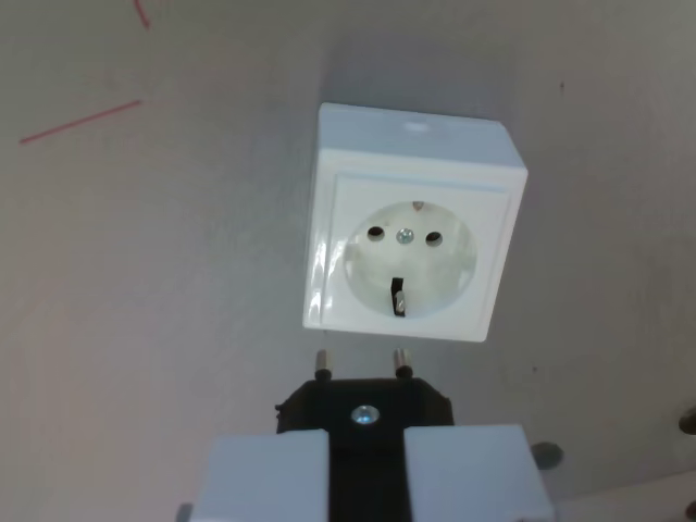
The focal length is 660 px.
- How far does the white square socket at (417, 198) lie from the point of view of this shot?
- 19.0 cm
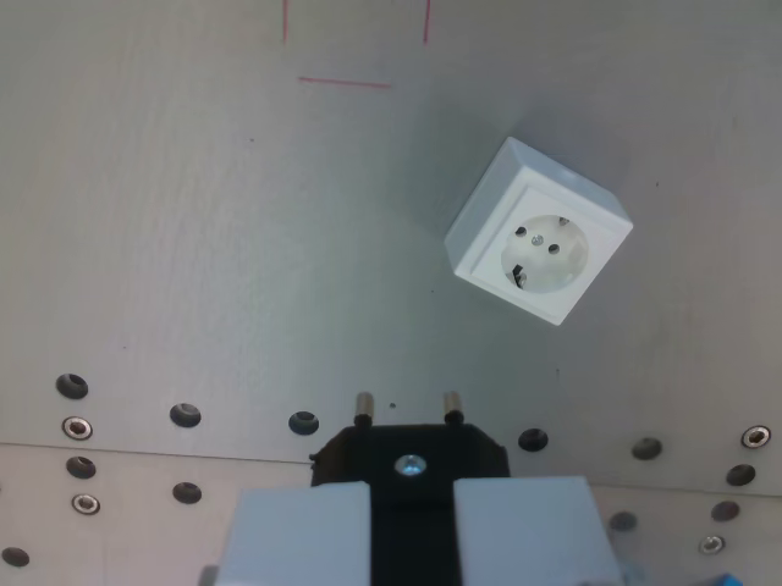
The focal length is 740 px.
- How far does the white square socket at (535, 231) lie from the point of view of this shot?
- 35.5 cm
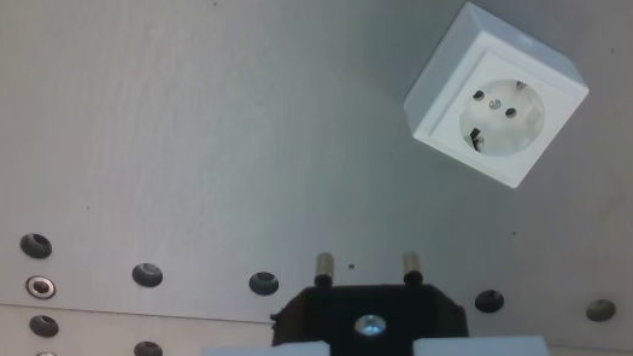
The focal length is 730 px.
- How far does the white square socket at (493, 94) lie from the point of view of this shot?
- 35.6 cm
